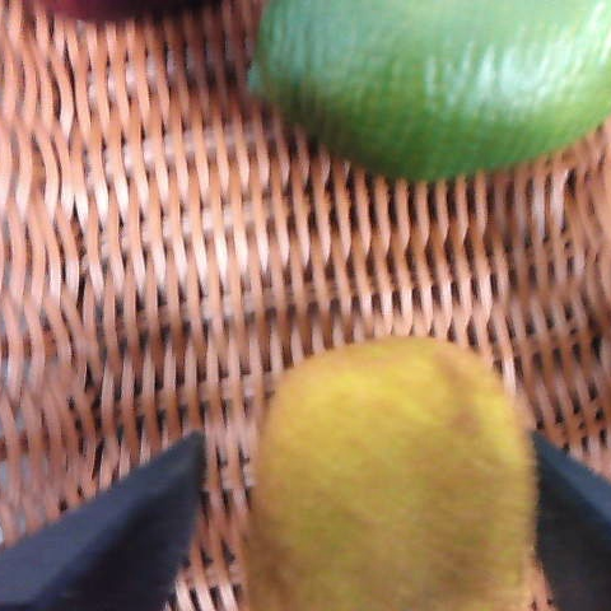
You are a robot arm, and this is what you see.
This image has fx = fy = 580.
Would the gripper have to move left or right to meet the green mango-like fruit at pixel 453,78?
right
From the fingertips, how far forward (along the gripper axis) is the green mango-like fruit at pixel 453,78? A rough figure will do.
1 cm
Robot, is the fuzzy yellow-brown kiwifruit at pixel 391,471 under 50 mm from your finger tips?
yep
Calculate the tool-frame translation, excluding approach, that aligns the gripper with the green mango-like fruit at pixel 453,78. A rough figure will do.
right: 2 cm, then up: 7 cm
